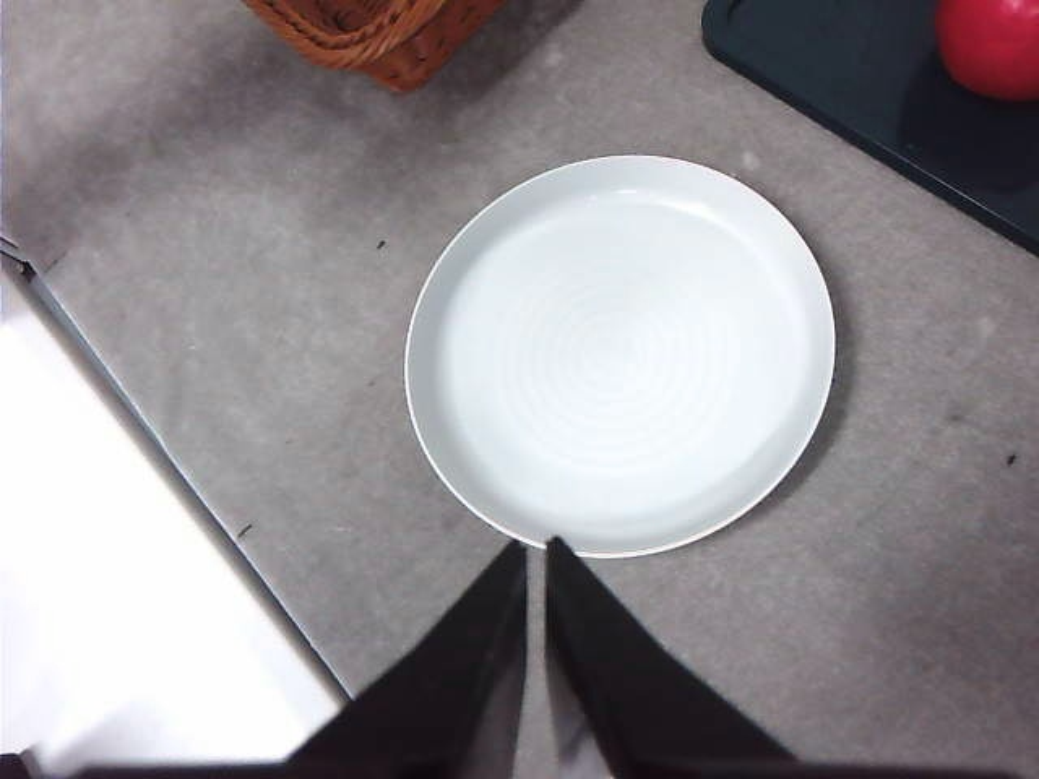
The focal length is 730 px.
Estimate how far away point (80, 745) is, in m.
0.336
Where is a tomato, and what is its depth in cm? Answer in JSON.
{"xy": [986, 36], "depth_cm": 28.5}
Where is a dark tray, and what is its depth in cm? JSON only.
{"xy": [853, 64], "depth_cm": 34.4}
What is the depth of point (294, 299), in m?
0.386
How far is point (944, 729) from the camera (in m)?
0.258
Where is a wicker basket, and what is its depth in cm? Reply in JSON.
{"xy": [398, 41], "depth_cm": 34.6}
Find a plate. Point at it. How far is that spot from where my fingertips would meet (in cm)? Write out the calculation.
Where the fingertips would meet: pixel (538, 563), depth ~ 12.3 cm
Plate: pixel (619, 356), depth ~ 32.8 cm
Forward = object depth - fingertip depth = 32.8 - 12.3 = 20.5 cm
Right of the fingertips ~ 3.8 cm
Down from the fingertips ~ -4.4 cm
Distance = sqrt(forward**2 + right**2 + down**2) = sqrt(20.5**2 + 3.8**2 + (-4.4)**2) = 21.3 cm
